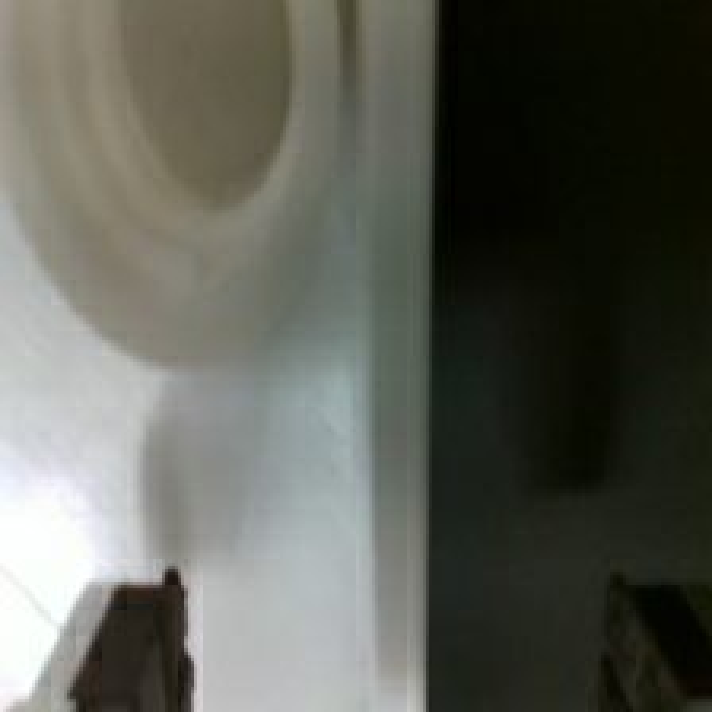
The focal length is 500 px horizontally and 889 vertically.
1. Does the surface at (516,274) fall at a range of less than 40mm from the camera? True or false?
false
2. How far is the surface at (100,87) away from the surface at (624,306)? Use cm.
9.7cm
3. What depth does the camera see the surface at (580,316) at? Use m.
0.098m
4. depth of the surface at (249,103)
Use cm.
8.6cm
